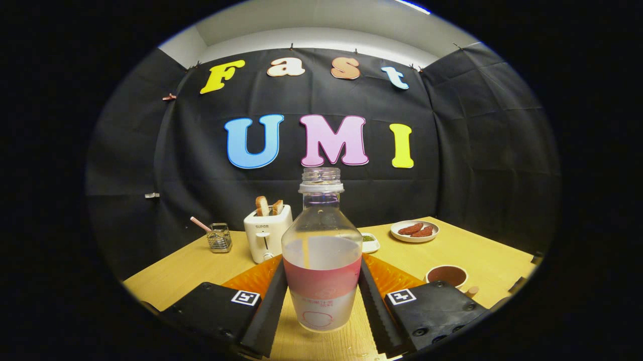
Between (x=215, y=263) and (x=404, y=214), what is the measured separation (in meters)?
0.92

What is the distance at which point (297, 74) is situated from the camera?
0.71 meters

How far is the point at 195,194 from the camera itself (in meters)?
0.63

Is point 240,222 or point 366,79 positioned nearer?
point 240,222

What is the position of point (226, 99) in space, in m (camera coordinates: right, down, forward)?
(-0.540, -0.539, 0.638)

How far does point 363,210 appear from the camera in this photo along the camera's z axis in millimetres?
797

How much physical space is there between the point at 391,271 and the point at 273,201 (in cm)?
67.7

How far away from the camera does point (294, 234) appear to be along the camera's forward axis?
10.6 centimetres

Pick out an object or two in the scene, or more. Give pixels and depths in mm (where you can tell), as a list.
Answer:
- uncapped bottle (321, 255): 97 mm
- wooden table (482, 255)
- cup (447, 276)

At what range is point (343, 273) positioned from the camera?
0.10 m

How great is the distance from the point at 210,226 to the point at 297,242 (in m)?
0.55

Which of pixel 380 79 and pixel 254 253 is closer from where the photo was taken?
pixel 254 253

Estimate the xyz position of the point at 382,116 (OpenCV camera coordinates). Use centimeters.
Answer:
(31.2, -45.4, 80.9)

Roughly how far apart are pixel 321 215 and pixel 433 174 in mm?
1058

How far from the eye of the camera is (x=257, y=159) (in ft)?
2.27

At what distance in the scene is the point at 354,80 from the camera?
0.77 m

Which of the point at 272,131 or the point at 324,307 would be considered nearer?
the point at 324,307

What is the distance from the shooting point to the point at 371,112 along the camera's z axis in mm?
795
